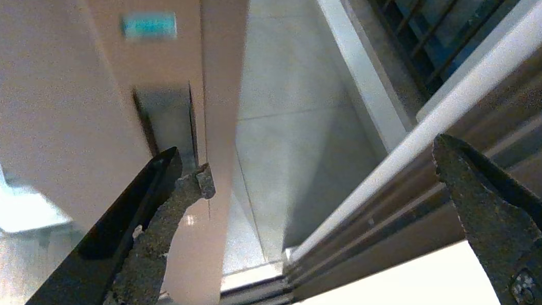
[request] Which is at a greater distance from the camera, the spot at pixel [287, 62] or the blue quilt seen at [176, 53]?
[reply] No blue quilt in view.
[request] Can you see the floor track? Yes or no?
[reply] Yes.
